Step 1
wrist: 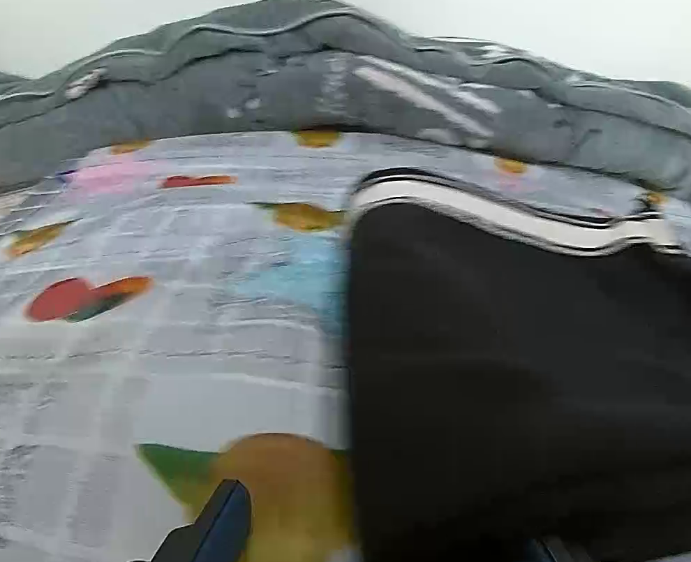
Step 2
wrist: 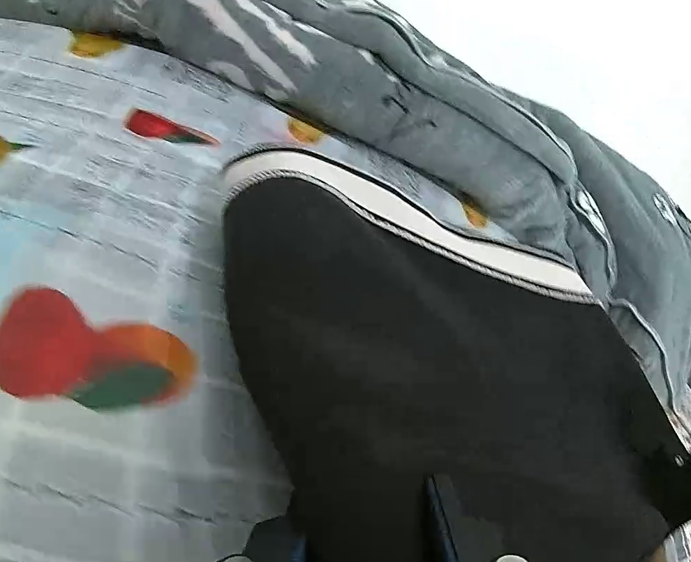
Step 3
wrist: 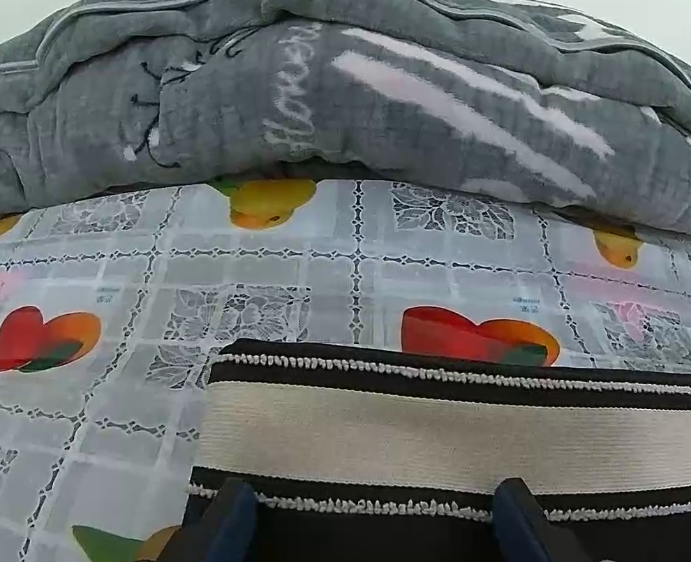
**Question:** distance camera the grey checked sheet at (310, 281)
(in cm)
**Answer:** 22.8

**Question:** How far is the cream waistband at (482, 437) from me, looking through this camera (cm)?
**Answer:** 11.2

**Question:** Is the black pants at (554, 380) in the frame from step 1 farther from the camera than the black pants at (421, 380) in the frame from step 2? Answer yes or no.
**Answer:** no

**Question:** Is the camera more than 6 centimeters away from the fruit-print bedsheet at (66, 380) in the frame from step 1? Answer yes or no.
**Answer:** yes

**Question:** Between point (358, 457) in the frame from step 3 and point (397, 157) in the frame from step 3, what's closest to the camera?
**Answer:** point (358, 457) in the frame from step 3

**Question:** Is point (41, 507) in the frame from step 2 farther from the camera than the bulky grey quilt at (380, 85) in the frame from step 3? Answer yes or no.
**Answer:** no

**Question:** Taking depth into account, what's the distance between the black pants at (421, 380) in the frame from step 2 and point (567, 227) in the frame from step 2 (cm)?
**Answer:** 53.6

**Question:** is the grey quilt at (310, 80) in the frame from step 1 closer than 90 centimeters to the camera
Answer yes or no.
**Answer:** yes

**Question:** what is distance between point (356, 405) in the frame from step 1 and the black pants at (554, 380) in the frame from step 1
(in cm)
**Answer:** 6.5

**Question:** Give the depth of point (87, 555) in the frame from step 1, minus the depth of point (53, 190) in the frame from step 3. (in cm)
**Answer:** -21.2

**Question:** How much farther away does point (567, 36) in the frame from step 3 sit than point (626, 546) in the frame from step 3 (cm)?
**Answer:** 16.5

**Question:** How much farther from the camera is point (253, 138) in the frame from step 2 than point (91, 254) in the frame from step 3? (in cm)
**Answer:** 13.0

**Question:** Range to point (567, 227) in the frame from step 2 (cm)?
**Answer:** 58.3

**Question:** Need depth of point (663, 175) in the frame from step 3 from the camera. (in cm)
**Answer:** 23.2

